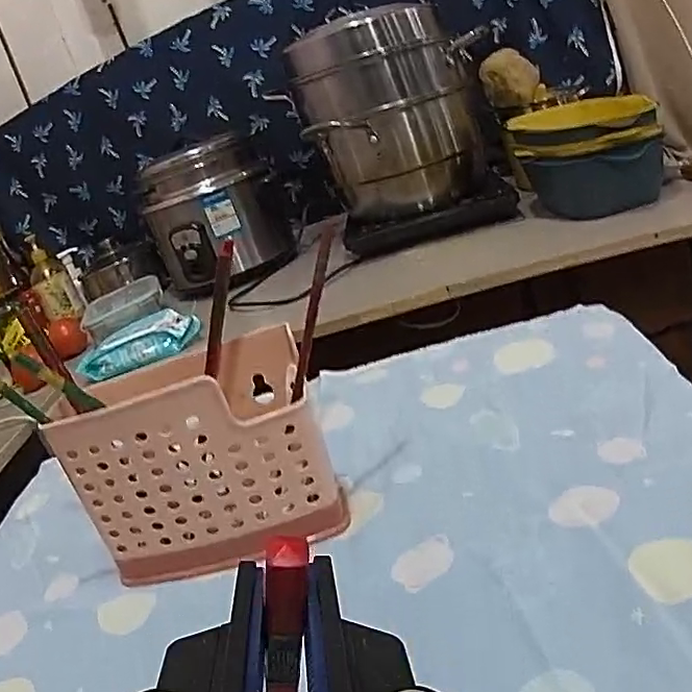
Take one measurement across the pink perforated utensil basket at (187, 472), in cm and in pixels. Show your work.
True size: about 15.9 cm
Opposite edges: (159, 364), (225, 567)
Size in the image = sqrt((225 - 159)^2 + (567 - 364)^2) = 213 px
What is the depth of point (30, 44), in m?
1.270
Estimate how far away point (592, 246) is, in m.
0.713
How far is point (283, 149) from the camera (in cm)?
125.8
